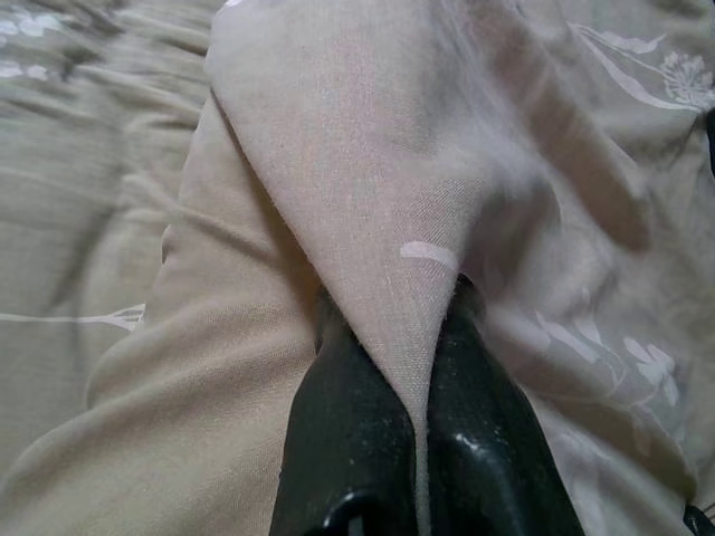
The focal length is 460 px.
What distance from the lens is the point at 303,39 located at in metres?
0.127

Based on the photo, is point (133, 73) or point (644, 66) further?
point (644, 66)

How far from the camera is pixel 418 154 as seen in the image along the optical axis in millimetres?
91

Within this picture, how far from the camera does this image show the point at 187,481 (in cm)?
10.0

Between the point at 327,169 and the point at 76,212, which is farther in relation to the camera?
the point at 76,212

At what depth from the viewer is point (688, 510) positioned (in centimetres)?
20.9

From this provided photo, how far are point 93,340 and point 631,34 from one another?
17.14 inches

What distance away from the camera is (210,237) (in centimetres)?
13.3

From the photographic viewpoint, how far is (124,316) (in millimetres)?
244

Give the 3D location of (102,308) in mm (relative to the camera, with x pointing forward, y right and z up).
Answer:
(241, -138, -22)

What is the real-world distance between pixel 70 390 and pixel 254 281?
0.168 m

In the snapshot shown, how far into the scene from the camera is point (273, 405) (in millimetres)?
105

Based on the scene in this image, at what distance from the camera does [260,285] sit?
0.118 meters

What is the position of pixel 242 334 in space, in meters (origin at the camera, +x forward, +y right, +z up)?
(0.113, -0.029, -0.017)

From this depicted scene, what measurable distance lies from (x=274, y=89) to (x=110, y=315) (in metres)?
0.182

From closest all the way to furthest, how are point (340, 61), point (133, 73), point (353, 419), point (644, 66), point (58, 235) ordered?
1. point (353, 419)
2. point (340, 61)
3. point (58, 235)
4. point (133, 73)
5. point (644, 66)

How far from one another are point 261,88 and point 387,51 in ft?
0.115

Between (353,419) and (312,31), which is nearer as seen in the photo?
(353,419)

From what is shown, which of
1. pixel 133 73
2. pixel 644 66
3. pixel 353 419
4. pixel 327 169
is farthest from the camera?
pixel 644 66

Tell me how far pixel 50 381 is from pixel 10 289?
5.1 cm

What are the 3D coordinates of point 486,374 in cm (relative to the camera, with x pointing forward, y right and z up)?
(6.1, 1.7, -1.5)

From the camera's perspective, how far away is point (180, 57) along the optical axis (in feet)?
0.984

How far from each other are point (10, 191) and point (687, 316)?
0.390 meters
